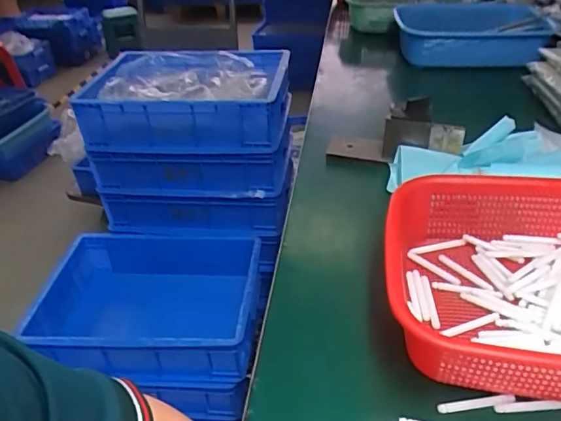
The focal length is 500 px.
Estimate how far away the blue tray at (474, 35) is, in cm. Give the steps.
Edges: (399, 33), (555, 33)
True span ≈ 29.4 cm
Span in pixels = 555 − 399 = 156 px
Distance from the camera = focal length × true span / span in pixels = 500 × 29.4 / 156 = 94.2 cm
